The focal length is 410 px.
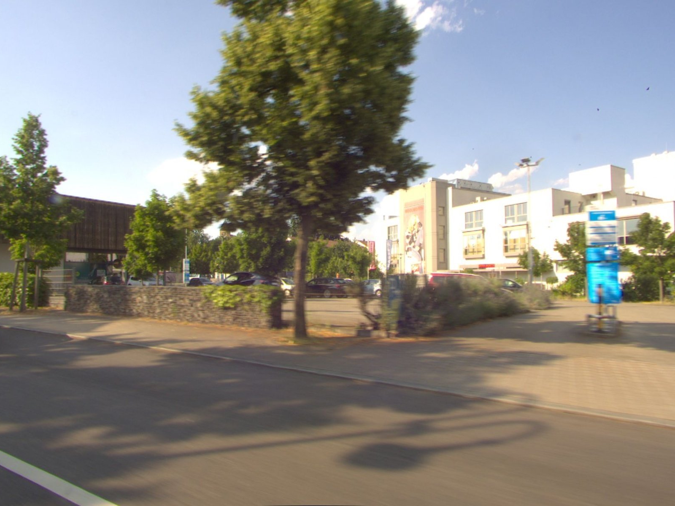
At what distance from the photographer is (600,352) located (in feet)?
24.8

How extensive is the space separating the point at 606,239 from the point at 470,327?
557cm

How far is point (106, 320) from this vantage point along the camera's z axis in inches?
412

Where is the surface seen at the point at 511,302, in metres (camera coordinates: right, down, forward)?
(6.19, 1.71, 15.23)

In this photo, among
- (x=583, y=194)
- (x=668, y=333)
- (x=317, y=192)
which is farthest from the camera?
(x=583, y=194)

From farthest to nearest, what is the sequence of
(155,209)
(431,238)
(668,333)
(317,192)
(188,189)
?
1. (431,238)
2. (155,209)
3. (668,333)
4. (188,189)
5. (317,192)

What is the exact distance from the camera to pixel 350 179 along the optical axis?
7.41 m

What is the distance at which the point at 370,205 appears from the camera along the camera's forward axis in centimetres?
981

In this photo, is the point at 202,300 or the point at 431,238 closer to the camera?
the point at 202,300

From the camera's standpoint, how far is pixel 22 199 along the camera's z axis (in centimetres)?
1283

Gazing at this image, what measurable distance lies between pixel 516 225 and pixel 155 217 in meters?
46.8

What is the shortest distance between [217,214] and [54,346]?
12.7 feet

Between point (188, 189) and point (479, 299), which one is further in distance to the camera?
point (479, 299)

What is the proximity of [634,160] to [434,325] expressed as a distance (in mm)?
68194

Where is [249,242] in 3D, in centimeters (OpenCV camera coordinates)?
(-594, -69, 2743)

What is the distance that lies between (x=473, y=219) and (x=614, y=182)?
1678 cm

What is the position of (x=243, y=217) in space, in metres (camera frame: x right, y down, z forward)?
(-1.81, -0.65, 7.85)

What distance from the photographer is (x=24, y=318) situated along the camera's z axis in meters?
10.6

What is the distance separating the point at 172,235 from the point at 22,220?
9129 mm

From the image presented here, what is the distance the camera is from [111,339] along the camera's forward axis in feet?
26.0

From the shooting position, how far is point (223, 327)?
31.0 ft

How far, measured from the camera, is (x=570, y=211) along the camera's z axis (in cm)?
5390

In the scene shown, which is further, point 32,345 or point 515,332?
point 515,332
